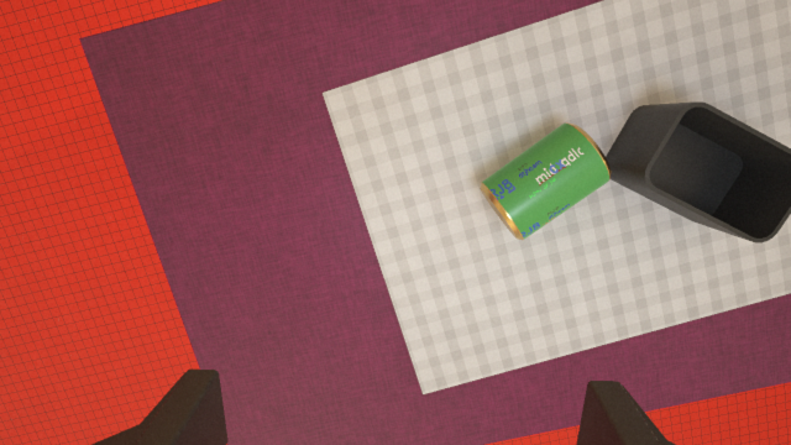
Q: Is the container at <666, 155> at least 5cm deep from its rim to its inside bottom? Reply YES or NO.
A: YES.
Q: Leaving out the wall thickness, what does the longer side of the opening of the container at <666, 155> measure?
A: 14cm.
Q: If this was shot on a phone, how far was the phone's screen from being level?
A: 12°.
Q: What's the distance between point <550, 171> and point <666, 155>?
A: 16cm.
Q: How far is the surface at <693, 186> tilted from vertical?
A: 90°.
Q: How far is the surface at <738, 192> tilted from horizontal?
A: 90°.
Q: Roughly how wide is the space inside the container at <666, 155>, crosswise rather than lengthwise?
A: 8cm.
